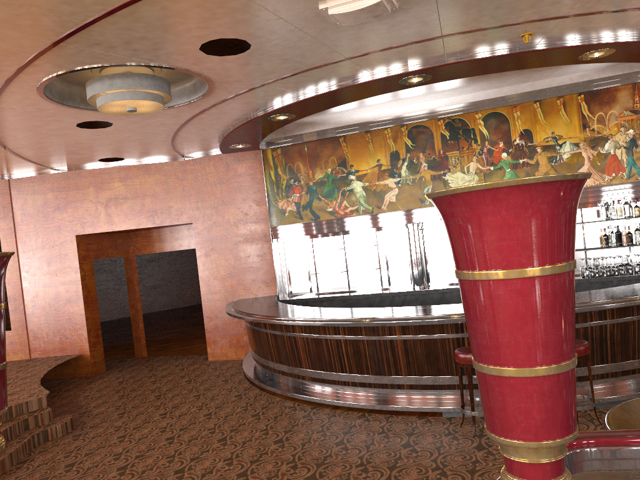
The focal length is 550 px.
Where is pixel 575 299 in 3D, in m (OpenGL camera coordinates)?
(2.55, -0.52, -5.51)

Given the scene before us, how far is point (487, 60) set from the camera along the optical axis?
5.64 m

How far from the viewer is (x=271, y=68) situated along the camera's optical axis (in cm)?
531

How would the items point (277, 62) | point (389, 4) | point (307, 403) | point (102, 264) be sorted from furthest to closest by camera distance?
point (102, 264) > point (307, 403) > point (277, 62) > point (389, 4)

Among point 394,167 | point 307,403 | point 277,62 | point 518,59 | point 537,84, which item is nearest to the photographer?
point 277,62

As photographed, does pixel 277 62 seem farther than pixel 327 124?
No

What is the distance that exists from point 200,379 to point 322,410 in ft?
9.37

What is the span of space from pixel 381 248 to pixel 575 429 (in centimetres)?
779

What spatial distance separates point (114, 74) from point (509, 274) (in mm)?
4829

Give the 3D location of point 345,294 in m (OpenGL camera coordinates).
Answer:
(0.42, -0.76, -8.95)

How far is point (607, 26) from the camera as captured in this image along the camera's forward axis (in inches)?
204

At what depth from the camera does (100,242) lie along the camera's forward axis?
33.0ft

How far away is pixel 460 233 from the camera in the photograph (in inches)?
51.3

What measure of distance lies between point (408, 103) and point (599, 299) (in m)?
4.24

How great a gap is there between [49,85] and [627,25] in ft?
18.3

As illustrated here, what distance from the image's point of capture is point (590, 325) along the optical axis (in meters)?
5.44

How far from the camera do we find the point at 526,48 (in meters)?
5.49

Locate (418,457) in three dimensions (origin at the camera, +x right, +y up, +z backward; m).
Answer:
(0.83, -1.78, -4.70)

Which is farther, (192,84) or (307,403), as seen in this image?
(307,403)

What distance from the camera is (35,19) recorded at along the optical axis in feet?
12.1

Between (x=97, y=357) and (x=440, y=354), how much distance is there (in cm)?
658

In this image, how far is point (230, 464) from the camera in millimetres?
4996

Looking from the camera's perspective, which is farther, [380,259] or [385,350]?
[380,259]
